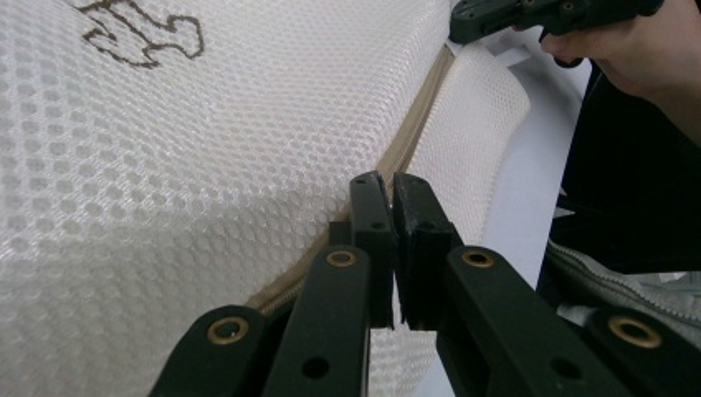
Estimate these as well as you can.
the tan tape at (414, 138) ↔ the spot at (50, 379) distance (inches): 6.2
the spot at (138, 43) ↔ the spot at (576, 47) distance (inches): 10.1
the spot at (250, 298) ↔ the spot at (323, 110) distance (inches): 3.1
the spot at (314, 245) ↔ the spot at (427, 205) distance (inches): 1.8
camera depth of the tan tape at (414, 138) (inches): 7.0
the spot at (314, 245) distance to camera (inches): 4.7
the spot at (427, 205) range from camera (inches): 3.6
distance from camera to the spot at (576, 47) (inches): 9.4
